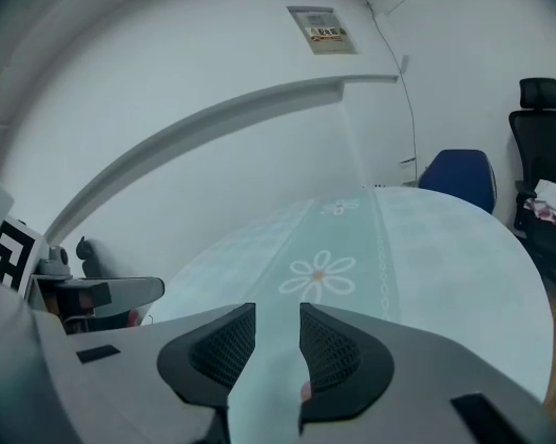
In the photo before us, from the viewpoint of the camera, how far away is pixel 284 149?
3.478 feet

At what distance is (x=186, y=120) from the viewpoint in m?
0.794

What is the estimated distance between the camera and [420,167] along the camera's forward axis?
110.4cm

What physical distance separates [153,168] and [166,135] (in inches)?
9.64

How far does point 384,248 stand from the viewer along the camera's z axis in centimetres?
28.6

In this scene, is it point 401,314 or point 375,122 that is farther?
point 375,122

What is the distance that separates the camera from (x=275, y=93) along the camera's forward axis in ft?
2.985

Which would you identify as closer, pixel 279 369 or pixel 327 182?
pixel 279 369

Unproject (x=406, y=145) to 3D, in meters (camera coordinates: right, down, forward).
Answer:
(1.149, -0.693, 1.117)

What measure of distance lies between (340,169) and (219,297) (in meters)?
1.197

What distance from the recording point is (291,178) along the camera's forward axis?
112.3cm

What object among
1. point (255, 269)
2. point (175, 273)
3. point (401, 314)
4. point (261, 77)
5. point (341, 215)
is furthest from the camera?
point (175, 273)

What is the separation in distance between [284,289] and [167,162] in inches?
44.40

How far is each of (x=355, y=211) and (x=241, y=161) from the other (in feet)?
2.707

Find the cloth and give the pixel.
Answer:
[440,269]

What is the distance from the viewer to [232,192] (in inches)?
42.17

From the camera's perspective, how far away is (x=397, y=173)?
1183mm

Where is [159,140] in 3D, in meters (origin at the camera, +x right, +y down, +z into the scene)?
(-0.790, -0.545, 0.861)
